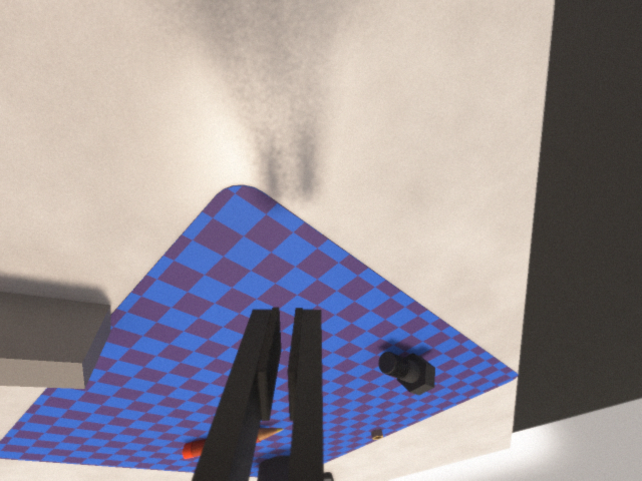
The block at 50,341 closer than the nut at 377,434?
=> Yes.
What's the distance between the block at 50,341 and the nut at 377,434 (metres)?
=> 0.332 m.
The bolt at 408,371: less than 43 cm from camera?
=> Yes.
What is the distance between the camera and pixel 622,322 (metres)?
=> 2.059 m.
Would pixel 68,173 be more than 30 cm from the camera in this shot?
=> No.
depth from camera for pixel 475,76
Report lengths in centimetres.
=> 11.0 cm.
